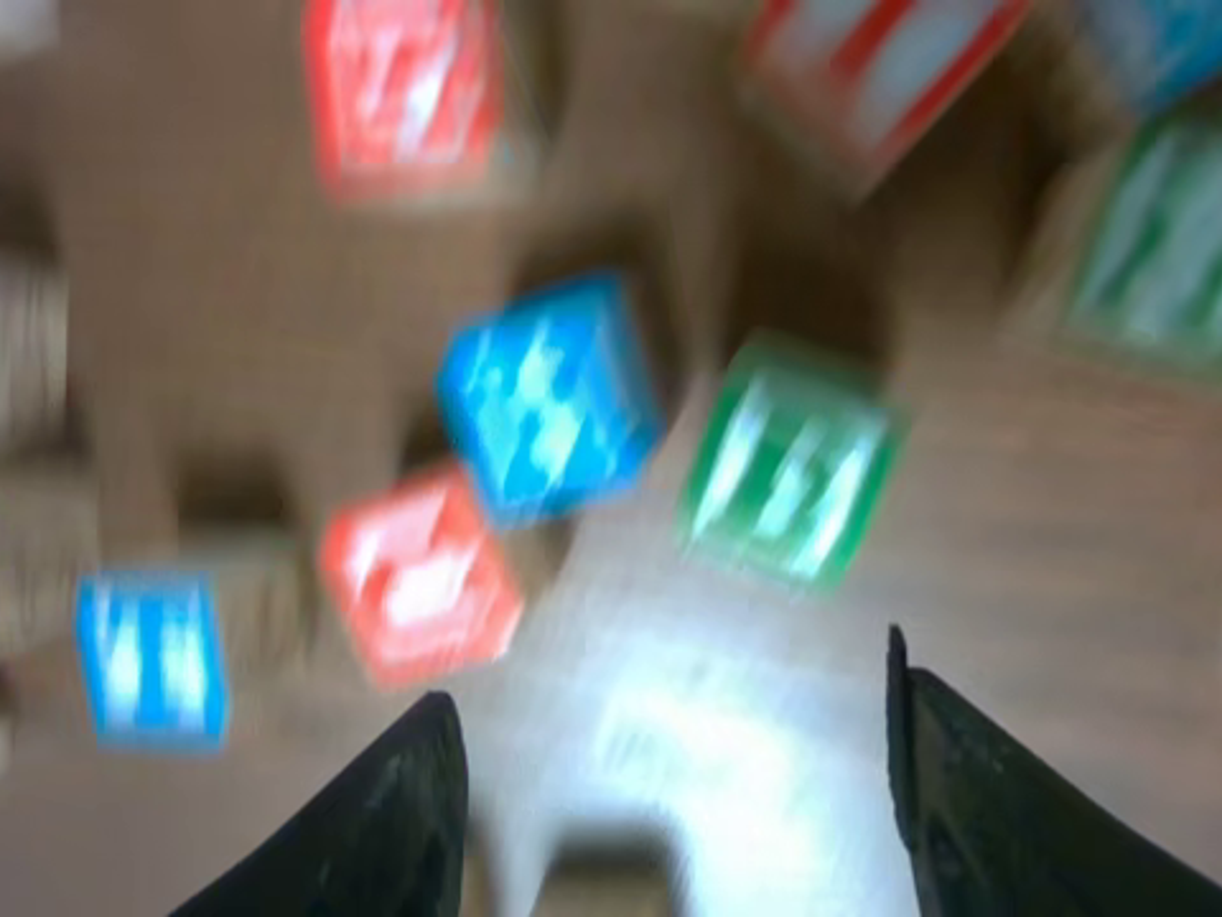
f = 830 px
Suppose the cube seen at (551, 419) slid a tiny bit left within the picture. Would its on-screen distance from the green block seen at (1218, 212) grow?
Yes
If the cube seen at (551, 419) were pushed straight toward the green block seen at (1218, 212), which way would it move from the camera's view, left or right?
Right
